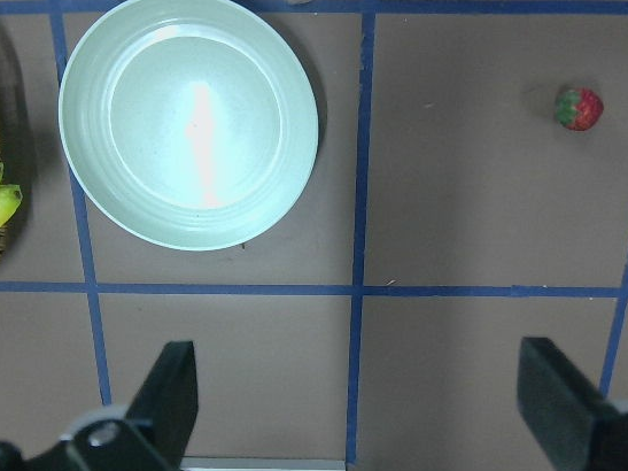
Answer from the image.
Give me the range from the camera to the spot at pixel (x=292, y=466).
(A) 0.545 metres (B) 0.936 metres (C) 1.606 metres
A
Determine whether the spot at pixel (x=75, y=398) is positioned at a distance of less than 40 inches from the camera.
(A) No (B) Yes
B
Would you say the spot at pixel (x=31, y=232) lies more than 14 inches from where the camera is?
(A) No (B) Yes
B
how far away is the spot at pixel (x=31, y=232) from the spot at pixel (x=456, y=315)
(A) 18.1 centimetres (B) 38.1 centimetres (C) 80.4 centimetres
B
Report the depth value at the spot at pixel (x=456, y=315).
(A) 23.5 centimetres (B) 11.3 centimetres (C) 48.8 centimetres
C
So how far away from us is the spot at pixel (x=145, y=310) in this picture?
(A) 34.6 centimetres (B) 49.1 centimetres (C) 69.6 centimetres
B
